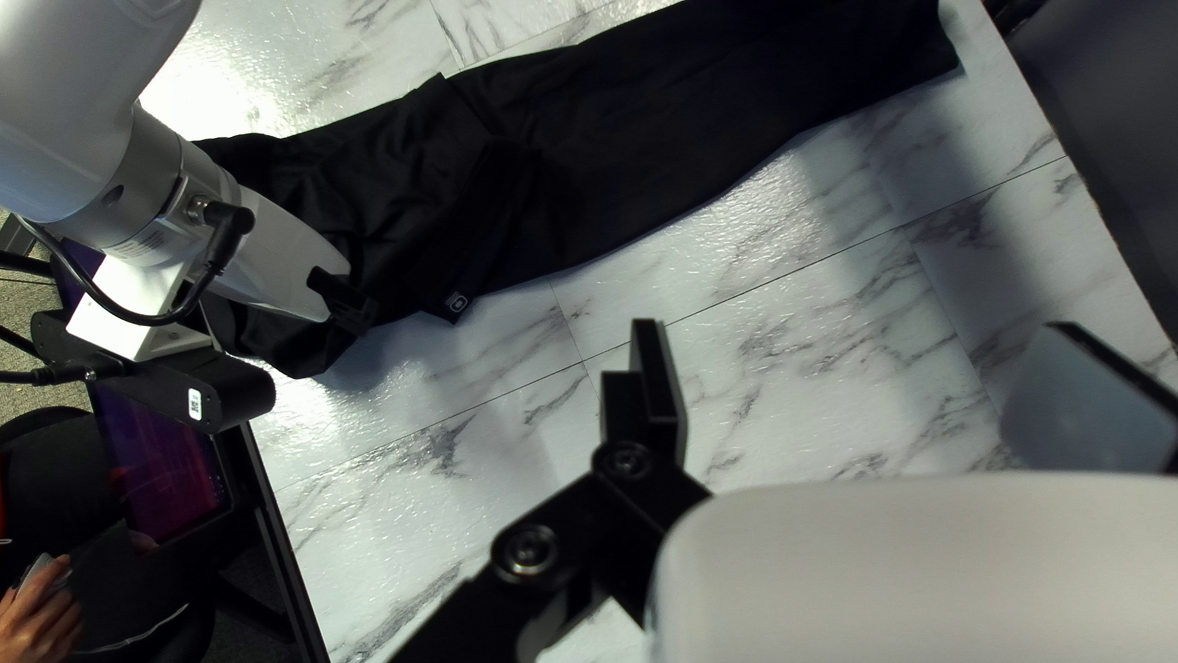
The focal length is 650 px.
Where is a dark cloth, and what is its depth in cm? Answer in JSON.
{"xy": [485, 183], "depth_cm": 56.5}
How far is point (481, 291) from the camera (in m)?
0.590
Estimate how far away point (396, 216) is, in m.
0.595
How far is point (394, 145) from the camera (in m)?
0.602
